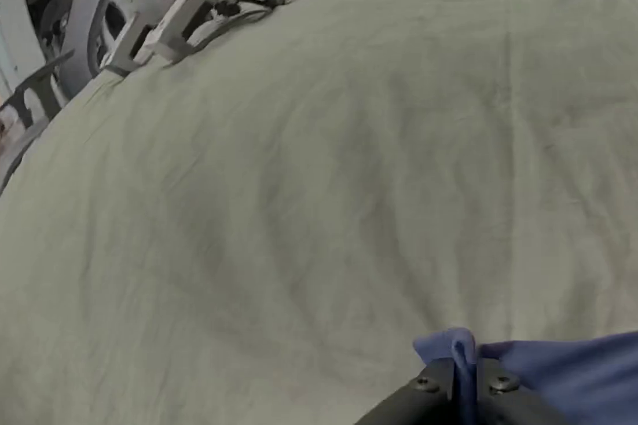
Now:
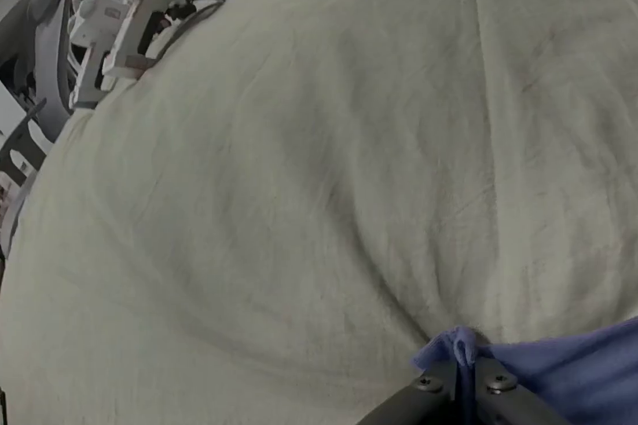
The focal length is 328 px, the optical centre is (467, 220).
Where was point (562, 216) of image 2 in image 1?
[564, 251]
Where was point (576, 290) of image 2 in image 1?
[570, 307]
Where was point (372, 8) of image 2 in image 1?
[419, 56]
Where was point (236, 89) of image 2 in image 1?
[287, 97]
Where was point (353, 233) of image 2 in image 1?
[393, 239]
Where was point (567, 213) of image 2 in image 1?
[568, 249]
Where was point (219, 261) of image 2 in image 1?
[260, 242]
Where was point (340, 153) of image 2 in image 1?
[386, 174]
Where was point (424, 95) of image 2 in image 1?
[462, 140]
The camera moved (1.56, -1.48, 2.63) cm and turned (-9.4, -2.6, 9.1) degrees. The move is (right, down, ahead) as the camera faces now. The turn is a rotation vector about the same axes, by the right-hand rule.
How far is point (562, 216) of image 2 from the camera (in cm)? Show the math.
In image 1: (564, 251)
Lens distortion: small
Without the rotation = (564, 251) rotated by (9.4, 2.6, -9.1) degrees = (580, 180)
Disparity in y = 180 − 216 = -36 px
Pixels from centre = 180 − 220 = -40 px
Depth = (focal length × move down − pixels from centre × move ahead) ÷ disparity = (328 × (-1.48) − (-40) × 2.63) ÷ (-36) = (-485.44 − (-105.2)) ÷ (-36) = -380.24 ÷ (-36) = 10.6 cm
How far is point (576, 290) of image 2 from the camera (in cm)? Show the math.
In image 1: (570, 307)
Lens distortion: small
Without the rotation = (570, 307) rotated by (9.4, 2.6, -9.1) degrees = (592, 234)
Disparity in y = 234 − 290 = -56 px
Pixels from centre = 234 − 220 = 14 px
Depth = (focal length × move down − pixels from centre × move ahead) ÷ disparity = (328 × (-1.48) − 14 × 2.63) ÷ (-56) = (-485.44 − 36.82) ÷ (-56) = -522.26 ÷ (-56) = 9.3 cm
